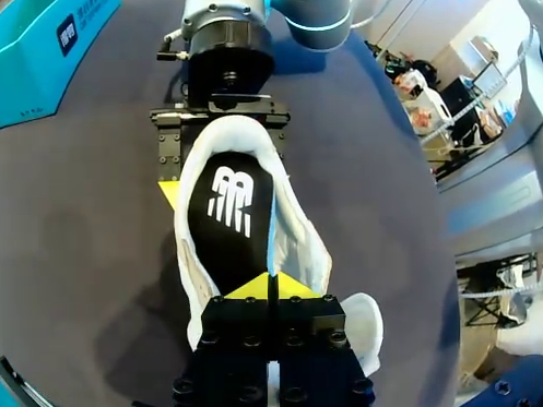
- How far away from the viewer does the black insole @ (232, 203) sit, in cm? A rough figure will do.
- Roughly 15 cm
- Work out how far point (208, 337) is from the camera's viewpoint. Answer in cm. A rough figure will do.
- Roughly 7 cm
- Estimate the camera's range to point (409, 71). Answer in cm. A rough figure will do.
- Roughly 182 cm
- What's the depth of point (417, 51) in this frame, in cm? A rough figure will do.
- Roughly 179 cm
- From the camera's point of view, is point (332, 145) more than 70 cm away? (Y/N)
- N
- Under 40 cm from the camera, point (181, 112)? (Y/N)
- Y
